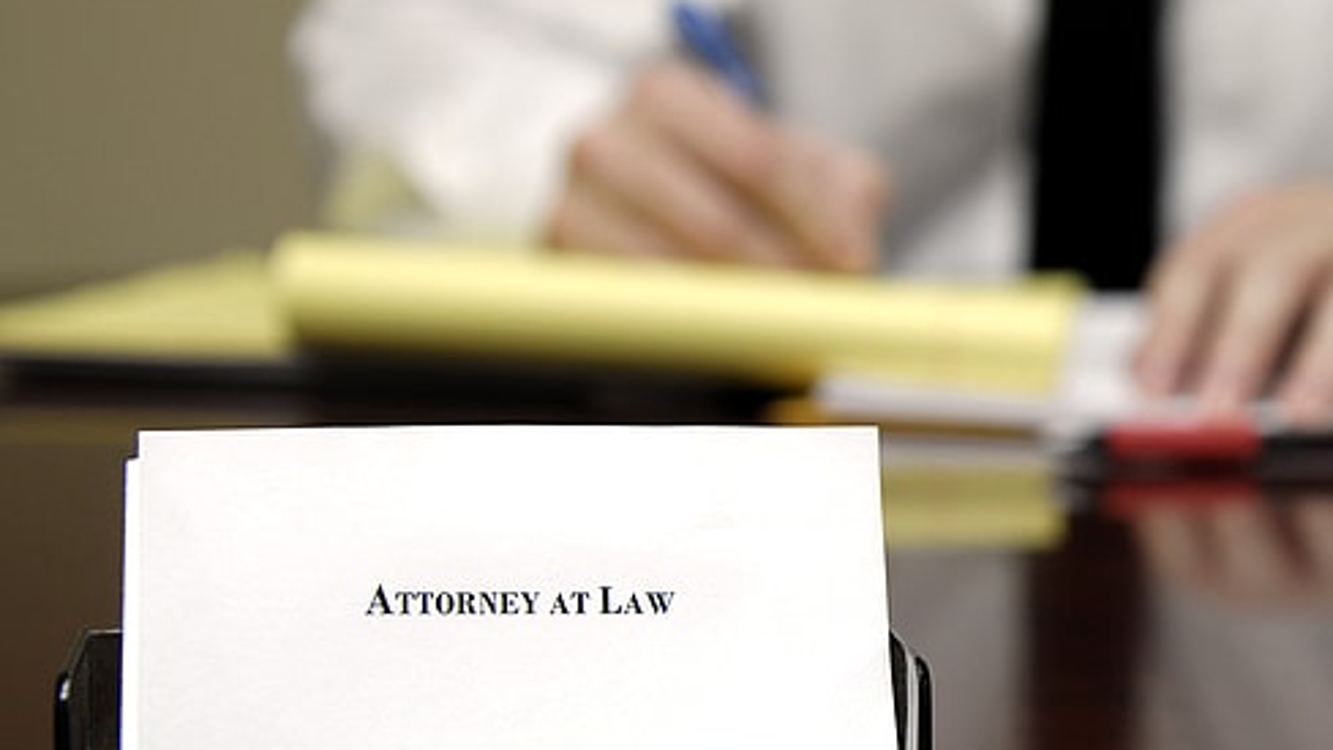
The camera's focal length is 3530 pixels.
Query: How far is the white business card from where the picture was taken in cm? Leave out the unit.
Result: 41.2
